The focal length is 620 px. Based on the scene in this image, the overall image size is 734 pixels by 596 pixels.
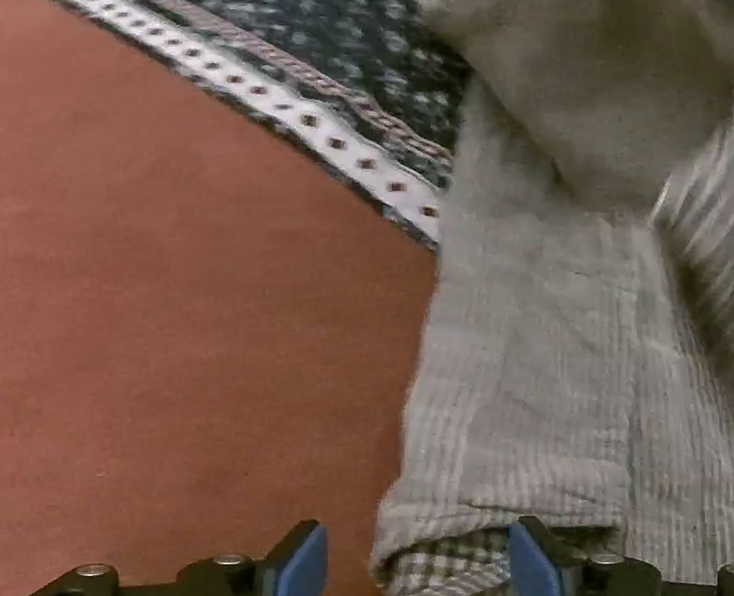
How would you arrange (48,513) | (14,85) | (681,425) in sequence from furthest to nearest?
(14,85)
(681,425)
(48,513)

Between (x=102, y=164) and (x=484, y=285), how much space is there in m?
0.186

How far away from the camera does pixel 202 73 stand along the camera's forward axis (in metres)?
0.324

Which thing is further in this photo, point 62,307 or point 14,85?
point 14,85

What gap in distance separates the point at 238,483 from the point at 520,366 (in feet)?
0.356

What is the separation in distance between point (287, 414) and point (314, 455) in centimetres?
1.8

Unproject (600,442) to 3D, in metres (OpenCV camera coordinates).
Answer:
(0.081, 0.049, 0.203)

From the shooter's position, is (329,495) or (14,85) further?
(14,85)

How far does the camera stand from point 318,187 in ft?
0.924

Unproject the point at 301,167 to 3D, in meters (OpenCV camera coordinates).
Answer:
(-0.031, -0.062, 0.288)

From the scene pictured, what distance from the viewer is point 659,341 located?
244mm

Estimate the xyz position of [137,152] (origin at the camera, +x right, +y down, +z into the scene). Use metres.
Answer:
(-0.111, -0.073, 0.282)

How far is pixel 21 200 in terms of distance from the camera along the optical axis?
257mm

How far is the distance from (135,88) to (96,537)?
0.783ft

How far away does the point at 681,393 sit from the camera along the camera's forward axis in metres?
0.231

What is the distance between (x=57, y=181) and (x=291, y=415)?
6.50 inches

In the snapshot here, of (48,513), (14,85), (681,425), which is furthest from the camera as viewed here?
(14,85)

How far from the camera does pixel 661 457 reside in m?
0.212

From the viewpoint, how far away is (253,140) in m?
0.295

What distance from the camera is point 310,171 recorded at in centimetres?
28.7

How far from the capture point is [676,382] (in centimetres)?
23.3

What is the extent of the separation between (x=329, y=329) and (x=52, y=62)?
258 millimetres

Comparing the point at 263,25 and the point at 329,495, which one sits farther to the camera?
the point at 263,25
